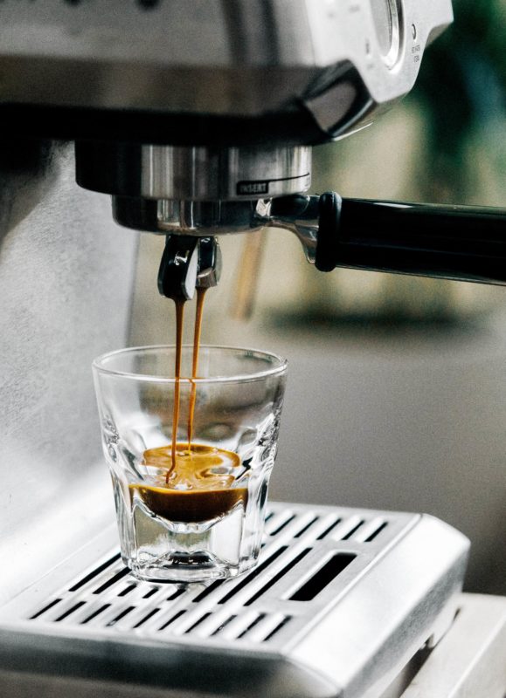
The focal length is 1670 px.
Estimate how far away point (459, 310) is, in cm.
86.7
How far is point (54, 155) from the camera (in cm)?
68.4
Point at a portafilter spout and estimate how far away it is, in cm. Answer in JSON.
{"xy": [188, 266], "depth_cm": 61.4}
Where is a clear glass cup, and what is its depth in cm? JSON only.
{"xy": [190, 459], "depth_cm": 65.6}
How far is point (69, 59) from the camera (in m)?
0.525
